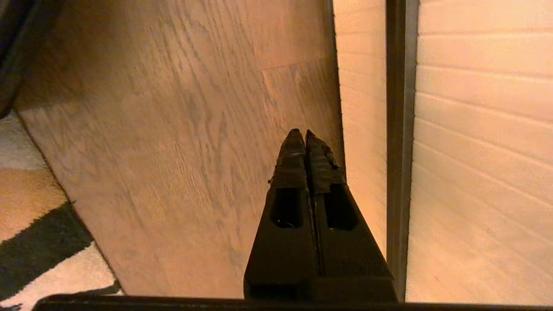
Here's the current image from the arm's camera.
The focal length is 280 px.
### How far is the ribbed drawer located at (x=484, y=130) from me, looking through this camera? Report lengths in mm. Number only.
165

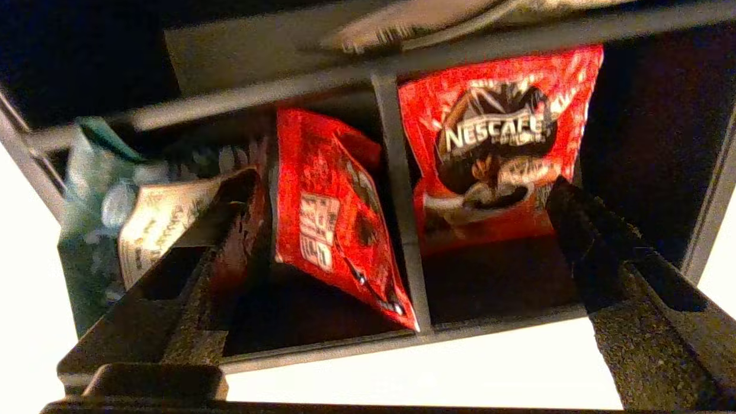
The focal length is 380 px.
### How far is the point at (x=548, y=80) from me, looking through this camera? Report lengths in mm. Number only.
134

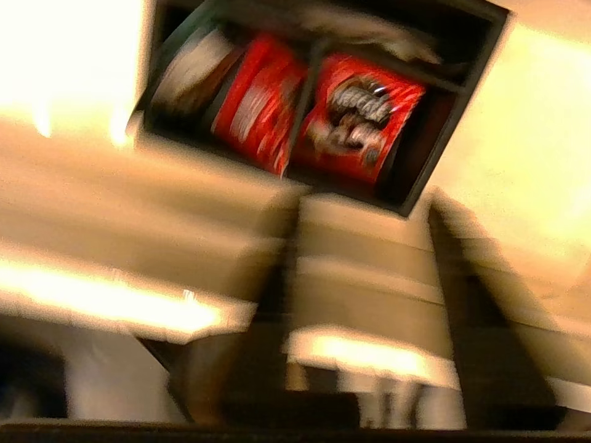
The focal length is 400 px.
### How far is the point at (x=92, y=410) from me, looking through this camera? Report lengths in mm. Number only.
404

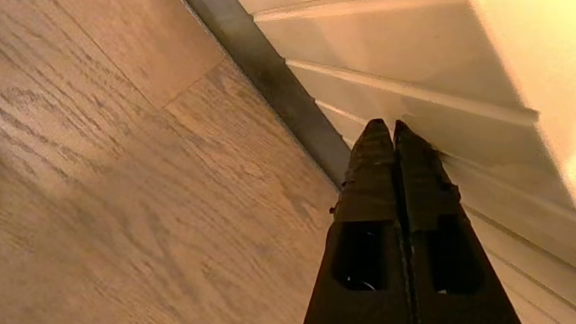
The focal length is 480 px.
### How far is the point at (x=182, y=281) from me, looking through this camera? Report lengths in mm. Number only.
513

